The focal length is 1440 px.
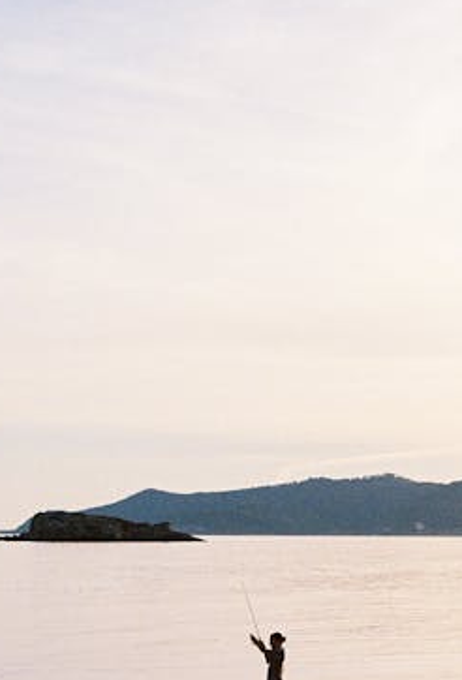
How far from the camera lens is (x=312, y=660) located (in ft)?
198

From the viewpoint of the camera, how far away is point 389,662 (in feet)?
197

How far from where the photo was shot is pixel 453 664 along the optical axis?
2350 inches

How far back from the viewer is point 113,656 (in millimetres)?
63252

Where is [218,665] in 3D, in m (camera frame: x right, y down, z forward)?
(-0.52, 13.76, 59.70)

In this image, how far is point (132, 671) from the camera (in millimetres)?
56676

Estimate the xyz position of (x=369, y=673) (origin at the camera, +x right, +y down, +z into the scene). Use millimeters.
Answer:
(5438, 13154, 55661)

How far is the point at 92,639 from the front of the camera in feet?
240

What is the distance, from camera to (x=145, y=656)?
63529 millimetres

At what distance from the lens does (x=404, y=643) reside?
69.5 m

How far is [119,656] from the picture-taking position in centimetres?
6331

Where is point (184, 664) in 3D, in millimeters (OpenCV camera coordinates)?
(-1969, 13815, 60319)
